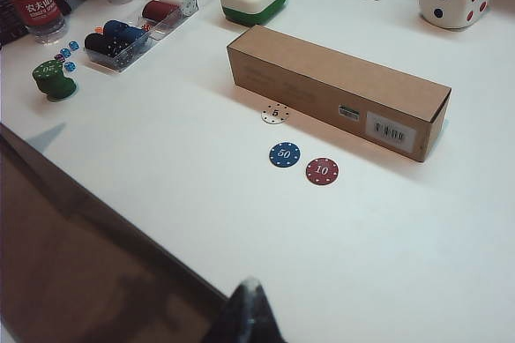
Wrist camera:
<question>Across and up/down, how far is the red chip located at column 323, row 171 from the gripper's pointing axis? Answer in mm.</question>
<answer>45mm to the right and 208mm down</answer>
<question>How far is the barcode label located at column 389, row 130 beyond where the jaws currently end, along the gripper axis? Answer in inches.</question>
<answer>13.3in</answer>
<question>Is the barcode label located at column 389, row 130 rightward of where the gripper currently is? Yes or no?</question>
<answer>Yes</answer>
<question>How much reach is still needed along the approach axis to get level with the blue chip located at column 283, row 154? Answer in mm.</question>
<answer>345mm</answer>
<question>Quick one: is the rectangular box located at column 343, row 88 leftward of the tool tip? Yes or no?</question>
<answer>No</answer>
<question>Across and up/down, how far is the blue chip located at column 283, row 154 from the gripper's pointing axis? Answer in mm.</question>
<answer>3mm to the left and 204mm down</answer>
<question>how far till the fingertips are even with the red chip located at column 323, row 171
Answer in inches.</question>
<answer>12.5in</answer>
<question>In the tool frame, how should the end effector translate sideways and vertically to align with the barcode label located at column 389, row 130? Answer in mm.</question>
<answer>121mm to the right and 163mm down</answer>
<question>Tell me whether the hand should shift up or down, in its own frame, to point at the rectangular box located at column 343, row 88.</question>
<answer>Down</answer>
